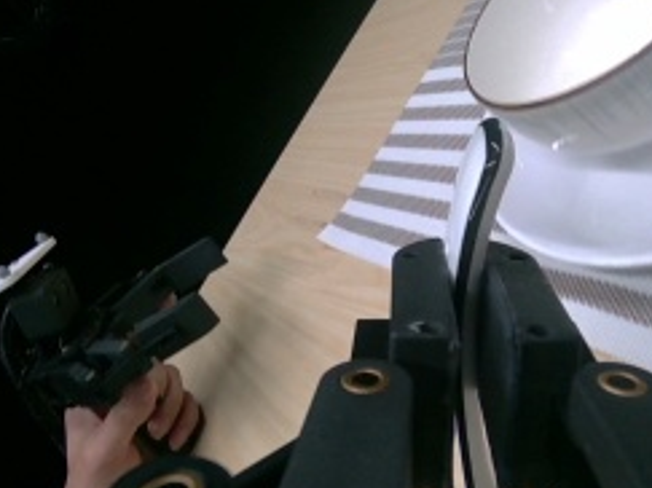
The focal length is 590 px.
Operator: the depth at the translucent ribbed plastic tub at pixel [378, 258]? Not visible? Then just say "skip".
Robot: skip
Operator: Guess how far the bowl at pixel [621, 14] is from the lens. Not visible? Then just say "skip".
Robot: 0.223 m from the camera.
